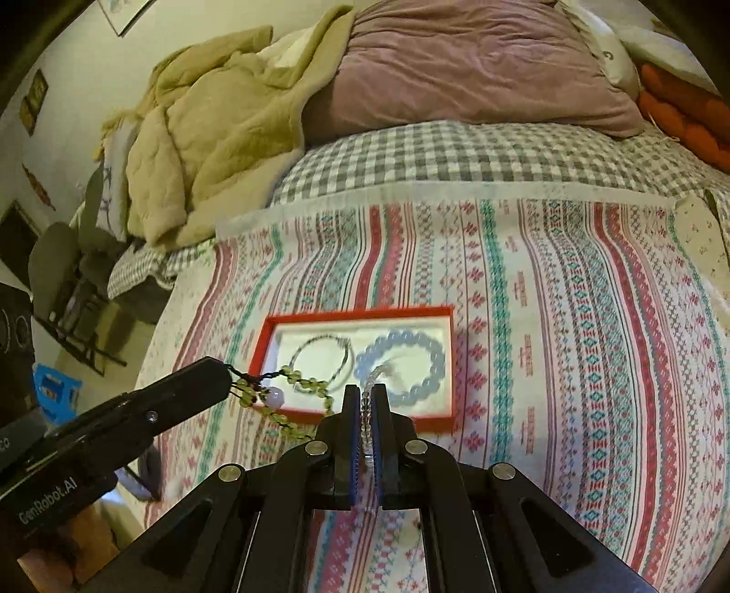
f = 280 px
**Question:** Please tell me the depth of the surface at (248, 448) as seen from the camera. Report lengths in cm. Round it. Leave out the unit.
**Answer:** 26

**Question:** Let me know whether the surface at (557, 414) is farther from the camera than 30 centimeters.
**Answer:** no

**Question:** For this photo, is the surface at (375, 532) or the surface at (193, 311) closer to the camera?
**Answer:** surface at (375, 532)

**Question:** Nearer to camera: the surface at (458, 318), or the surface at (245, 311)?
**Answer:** surface at (458, 318)

